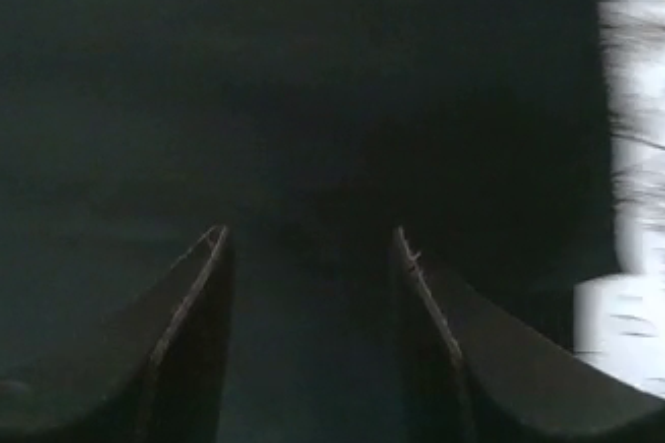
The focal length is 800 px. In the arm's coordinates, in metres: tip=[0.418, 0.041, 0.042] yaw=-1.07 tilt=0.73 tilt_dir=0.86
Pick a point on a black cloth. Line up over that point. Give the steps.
Black cloth: pixel (3, 47)
Where the gripper would land: (349, 207)
Error right in the picture ~ -0.087 m
Error up in the picture ~ 0.033 m
Picture right, in the arm's axes = (cos(yaw), sin(yaw)) = (cos(-1.07), sin(-1.07)) = (0.480, -0.877)
Picture up, in the arm's axes = (-sin(yaw), cos(yaw)) = (0.877, 0.480)
Move = error right * picture right + error up * picture up = -0.087 * (0.480, -0.877) + 0.033 * (0.877, 0.480) = (-0.013, 0.092) m
New position = tip + move = (0.418, 0.041) + (-0.013, 0.092) = (0.405, 0.133) m
Length of the move = sqrt((-0.013)**2 + 0.092**2) = 0.093 m
Lined up to begin with (within 0.02 m)? 0.093 >= 0.02, so no
